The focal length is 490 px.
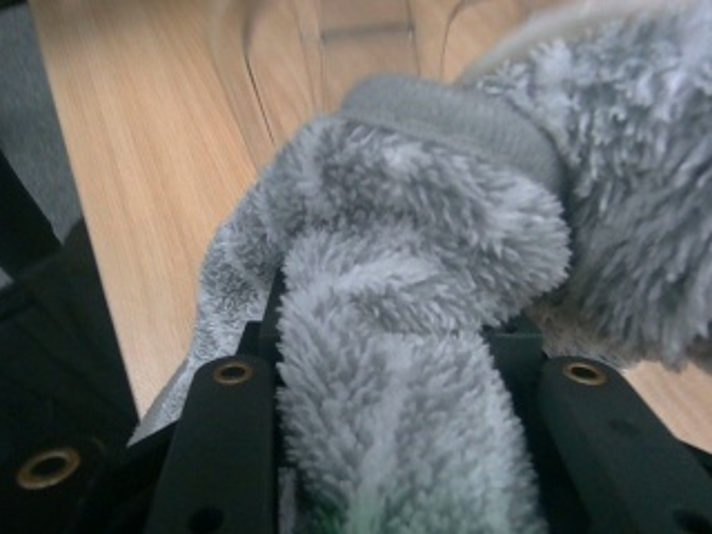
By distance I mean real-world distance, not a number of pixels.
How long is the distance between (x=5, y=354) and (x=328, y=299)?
300 mm

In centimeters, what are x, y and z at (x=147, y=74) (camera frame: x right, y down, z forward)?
(-11.0, -10.1, 24.9)

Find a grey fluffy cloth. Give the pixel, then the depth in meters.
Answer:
[488,223], 0.074 meters

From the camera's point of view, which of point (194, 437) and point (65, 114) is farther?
point (65, 114)

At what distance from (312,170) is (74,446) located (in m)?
0.06

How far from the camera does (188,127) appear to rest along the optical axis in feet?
0.76

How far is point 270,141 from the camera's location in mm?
224

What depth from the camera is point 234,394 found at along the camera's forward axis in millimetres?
68

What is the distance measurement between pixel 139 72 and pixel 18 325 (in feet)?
0.58

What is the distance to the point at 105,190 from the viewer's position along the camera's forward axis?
22.0cm

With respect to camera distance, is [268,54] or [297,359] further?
[268,54]

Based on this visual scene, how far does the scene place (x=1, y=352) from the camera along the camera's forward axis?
0.938ft

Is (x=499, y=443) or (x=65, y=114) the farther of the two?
(x=65, y=114)

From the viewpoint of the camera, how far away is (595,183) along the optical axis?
79mm

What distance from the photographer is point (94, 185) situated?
0.22 meters

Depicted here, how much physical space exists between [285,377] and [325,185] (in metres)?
0.03

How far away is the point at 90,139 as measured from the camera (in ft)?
0.77

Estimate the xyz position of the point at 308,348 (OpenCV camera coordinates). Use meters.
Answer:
(-0.007, 0.012, 0.073)
